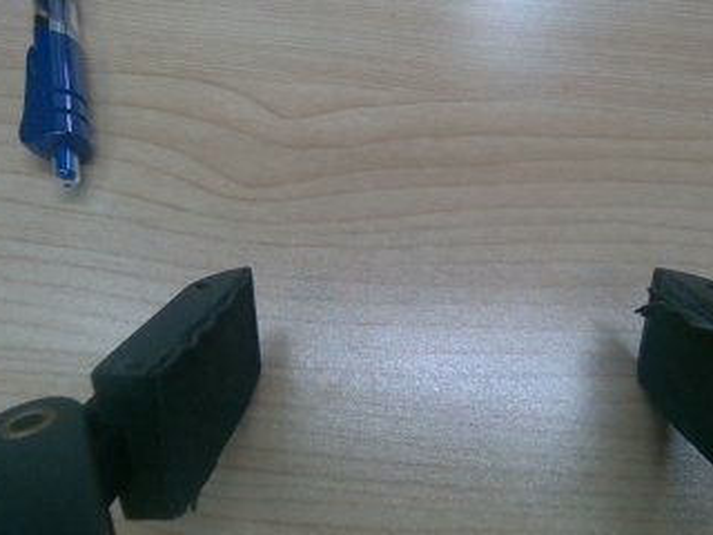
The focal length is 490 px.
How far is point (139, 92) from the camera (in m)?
0.142
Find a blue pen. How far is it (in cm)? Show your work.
Location: (54, 121)
Edge pixels: (25, 93), (85, 93)
Size in pixels = 85 - 25 = 60 px
True size ≈ 1.6 cm
Depth = focal length * true size / size in pixels = 490 * 1.6 / 60 = 13.1 cm
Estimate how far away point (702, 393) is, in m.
0.074
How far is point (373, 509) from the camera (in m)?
0.092
